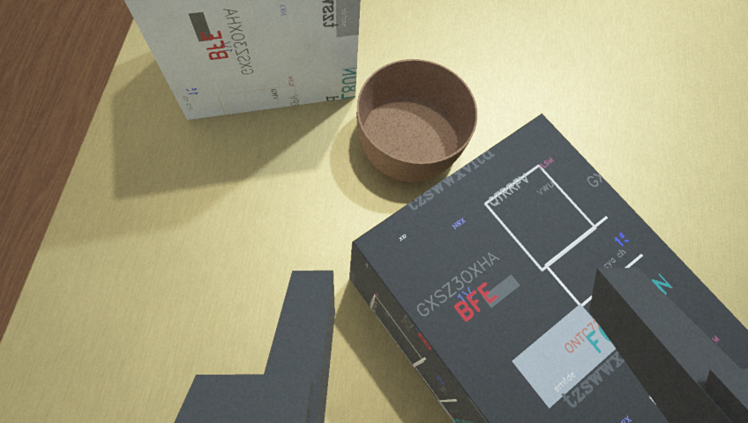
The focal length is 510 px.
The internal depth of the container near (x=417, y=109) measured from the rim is 44 mm.
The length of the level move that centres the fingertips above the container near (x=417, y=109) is 196 mm.
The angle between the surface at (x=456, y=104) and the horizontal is 82 deg.
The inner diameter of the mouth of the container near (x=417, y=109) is 95 mm.
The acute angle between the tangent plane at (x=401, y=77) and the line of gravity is 5 deg.
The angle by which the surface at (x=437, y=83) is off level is 85 deg.
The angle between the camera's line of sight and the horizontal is 69 deg.
